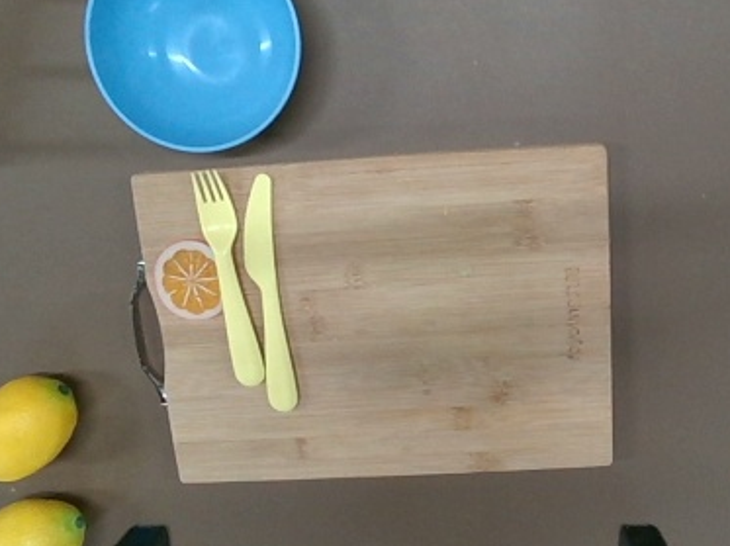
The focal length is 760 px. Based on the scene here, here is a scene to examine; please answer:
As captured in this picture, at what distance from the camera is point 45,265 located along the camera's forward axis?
23.14 inches

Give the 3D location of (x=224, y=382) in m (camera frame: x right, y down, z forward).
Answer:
(-0.103, 0.081, 0.577)

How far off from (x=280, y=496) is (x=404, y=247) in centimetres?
22.7

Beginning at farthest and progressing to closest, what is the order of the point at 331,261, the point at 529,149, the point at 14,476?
the point at 14,476 > the point at 331,261 > the point at 529,149

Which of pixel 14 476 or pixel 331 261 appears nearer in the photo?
pixel 331 261

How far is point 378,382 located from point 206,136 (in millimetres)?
211

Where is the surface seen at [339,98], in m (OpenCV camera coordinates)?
(-0.017, -0.121, 0.527)

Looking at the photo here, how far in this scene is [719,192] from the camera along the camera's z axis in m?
0.51

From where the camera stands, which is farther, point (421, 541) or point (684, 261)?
point (421, 541)

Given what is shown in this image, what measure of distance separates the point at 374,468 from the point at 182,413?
0.492 ft

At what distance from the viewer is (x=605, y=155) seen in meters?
0.50

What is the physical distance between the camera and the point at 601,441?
1.790 feet

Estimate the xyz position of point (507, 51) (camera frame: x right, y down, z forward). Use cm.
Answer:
(9.7, -15.0, 50.3)

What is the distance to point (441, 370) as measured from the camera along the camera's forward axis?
0.55 m

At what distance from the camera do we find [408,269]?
0.54 m

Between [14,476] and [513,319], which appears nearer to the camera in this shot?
[513,319]

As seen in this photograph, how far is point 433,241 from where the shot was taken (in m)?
0.53

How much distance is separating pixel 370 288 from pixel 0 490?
35.0 centimetres

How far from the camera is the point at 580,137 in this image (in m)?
0.51

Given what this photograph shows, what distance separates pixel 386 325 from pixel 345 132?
0.461 feet

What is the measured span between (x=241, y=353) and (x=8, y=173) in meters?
0.21

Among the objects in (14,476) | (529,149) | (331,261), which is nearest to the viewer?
(529,149)

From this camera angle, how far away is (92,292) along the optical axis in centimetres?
58.8
